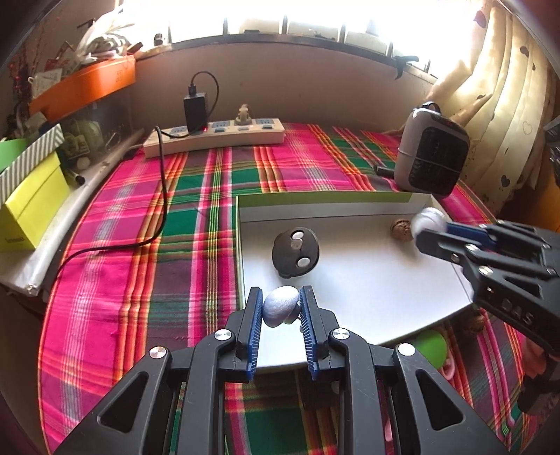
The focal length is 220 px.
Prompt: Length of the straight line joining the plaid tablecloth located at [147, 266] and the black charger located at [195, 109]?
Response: 26.8 cm

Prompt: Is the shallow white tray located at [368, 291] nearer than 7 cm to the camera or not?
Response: nope

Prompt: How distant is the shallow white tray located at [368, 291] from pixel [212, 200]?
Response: 18.8 cm

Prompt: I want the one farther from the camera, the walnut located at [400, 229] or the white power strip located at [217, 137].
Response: the white power strip

